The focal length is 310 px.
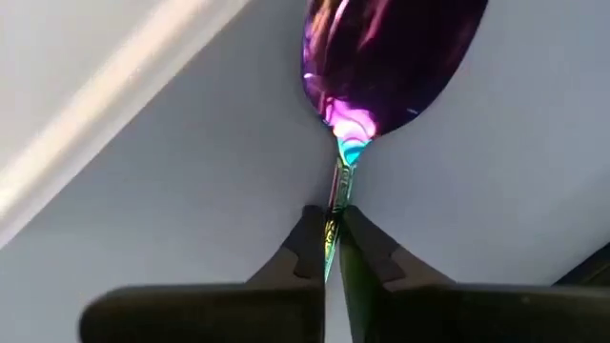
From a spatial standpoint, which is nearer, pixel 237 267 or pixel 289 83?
pixel 289 83

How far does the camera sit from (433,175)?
0.333 ft

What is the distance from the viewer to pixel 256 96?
0.283ft

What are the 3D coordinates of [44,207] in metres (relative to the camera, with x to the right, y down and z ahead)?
(-0.081, 0.011, 0.095)

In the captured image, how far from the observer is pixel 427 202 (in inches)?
4.14

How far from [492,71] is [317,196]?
6.4 centimetres

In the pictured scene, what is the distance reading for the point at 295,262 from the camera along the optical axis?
67 millimetres

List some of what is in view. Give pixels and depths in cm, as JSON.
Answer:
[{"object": "iridescent purple spoon", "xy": [391, 57], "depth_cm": 8.1}]

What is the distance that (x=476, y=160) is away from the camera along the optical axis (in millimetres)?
100

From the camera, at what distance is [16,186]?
9.2 centimetres

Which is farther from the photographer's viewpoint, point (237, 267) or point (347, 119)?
point (237, 267)

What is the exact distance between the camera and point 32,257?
9.9cm

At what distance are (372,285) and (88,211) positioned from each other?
8.9 cm

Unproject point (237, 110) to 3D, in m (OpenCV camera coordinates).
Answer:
(-0.019, -0.017, 0.088)

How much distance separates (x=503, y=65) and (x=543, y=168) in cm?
4.0

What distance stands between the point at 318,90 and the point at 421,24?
0.03 metres

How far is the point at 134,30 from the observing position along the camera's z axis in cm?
7.9
